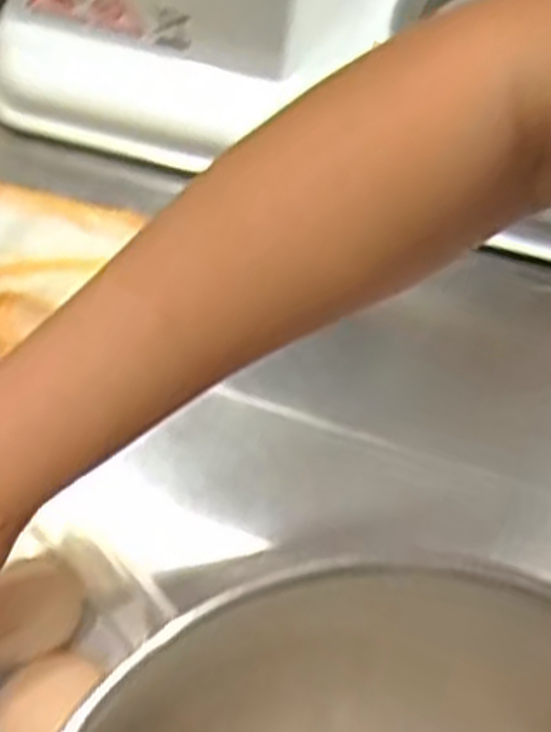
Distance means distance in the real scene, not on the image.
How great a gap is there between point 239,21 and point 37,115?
13.7 cm

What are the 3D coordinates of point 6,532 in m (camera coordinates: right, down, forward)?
(-0.091, 0.056, 0.390)

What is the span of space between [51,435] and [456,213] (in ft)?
0.48

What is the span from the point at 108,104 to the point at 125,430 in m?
0.29

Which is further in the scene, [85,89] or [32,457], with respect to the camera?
[85,89]

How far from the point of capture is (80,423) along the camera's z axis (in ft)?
1.20

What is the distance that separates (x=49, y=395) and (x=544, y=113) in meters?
0.17

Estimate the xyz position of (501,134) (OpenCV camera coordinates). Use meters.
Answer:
(0.060, -0.061, 0.298)

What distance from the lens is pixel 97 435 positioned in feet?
1.21

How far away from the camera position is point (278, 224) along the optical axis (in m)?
0.33

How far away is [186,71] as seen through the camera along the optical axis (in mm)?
606

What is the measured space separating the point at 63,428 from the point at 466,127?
0.525ft

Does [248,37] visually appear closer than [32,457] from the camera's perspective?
No

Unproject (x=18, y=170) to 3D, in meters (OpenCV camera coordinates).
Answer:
(-0.166, -0.125, 0.714)

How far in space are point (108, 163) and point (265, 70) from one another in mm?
120

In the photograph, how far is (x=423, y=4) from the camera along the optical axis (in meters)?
0.66

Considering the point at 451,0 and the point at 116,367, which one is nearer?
the point at 116,367

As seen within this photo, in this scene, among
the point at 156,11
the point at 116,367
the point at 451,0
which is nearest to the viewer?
the point at 116,367

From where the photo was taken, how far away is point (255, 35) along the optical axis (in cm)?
58.5

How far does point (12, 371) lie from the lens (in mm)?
366

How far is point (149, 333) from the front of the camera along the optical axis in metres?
0.35

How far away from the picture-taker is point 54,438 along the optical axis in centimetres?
36.8

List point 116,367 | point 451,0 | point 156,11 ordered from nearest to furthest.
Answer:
point 116,367
point 156,11
point 451,0
